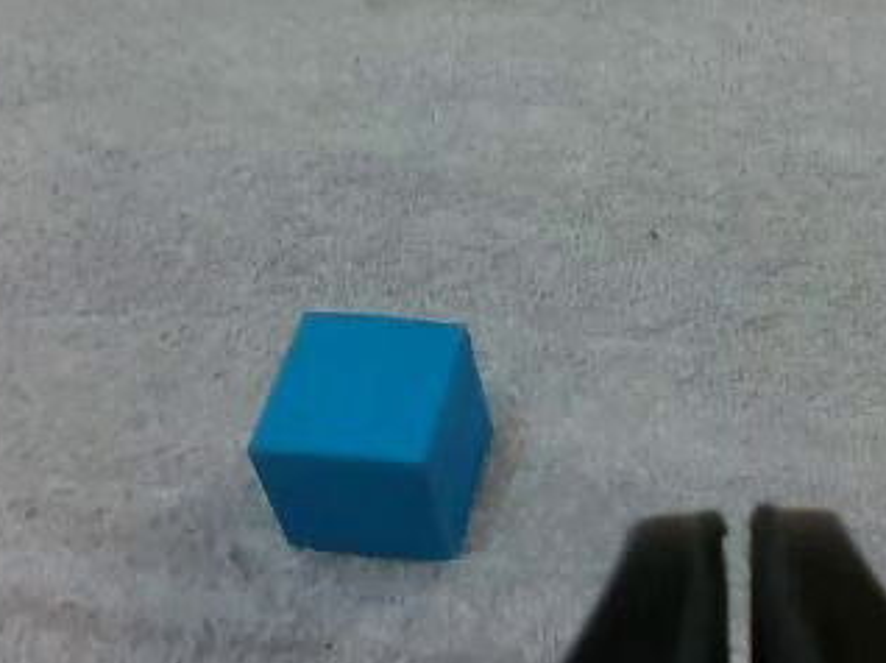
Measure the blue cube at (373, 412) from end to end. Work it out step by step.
Actual size ~ 5.4 cm
Edges: (360, 556), (382, 315)
Apparent size = sqrt((382 - 360)**2 + (556 - 315)**2) = 242 px
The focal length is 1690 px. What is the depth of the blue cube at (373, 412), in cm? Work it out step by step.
Depth = focal length * actual size / apparent size = 1690 * 5.4 / 242 = 37.7 cm
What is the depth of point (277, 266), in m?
0.443
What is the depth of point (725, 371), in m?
0.404
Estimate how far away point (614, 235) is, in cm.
44.0
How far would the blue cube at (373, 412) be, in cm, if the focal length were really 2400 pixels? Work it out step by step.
Depth = focal length * actual size / apparent size = 2400 * 5.4 / 242 = 53.6 cm
